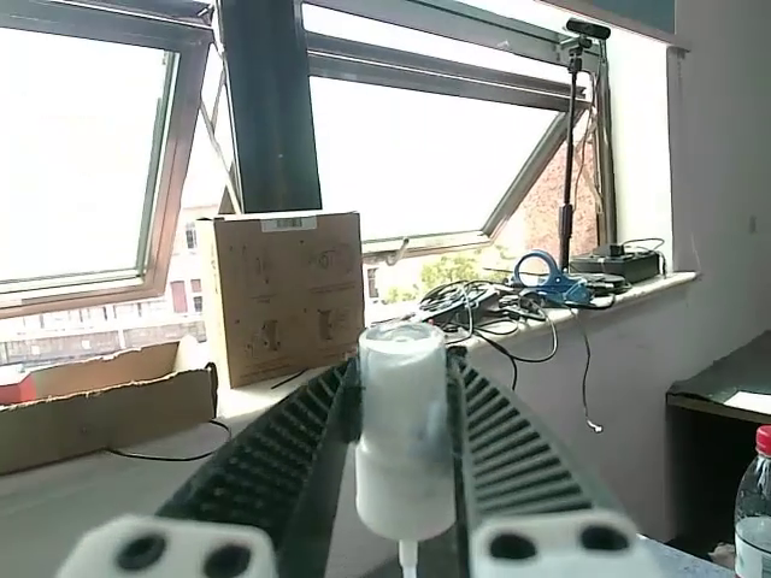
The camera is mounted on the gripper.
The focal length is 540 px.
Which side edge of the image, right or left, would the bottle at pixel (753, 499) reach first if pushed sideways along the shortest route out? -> Right.
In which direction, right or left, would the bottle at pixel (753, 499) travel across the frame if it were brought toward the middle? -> Left.
